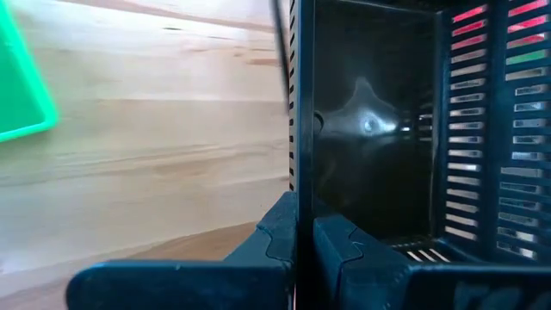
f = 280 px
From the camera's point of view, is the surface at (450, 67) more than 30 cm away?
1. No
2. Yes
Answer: 1
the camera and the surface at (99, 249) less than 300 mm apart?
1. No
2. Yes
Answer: 2
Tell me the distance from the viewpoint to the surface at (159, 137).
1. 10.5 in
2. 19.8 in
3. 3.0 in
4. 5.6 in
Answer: 1
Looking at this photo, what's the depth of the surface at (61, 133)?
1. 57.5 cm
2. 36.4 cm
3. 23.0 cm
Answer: 3
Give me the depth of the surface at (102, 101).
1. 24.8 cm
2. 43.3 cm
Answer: 1
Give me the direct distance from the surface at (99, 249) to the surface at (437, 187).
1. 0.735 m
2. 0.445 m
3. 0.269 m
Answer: 3
